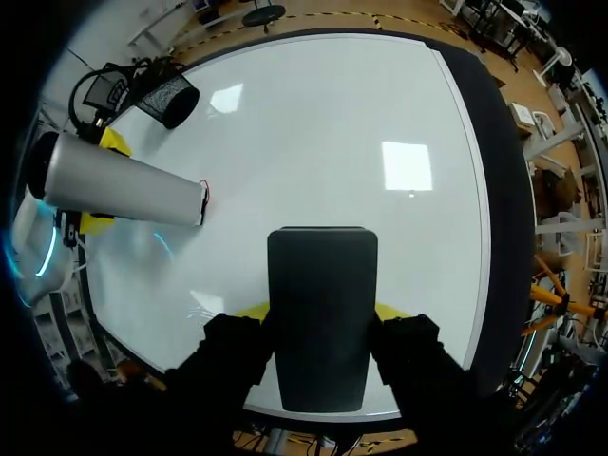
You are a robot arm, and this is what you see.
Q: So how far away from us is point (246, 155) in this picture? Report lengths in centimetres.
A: It's 21 centimetres away.
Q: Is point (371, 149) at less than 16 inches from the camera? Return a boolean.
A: True
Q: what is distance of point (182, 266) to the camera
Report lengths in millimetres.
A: 213 millimetres or so.
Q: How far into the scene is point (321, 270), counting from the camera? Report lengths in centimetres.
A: 9 centimetres from the camera.
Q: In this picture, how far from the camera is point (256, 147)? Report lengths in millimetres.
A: It's 210 millimetres away.
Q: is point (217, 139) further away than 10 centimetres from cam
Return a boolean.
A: True
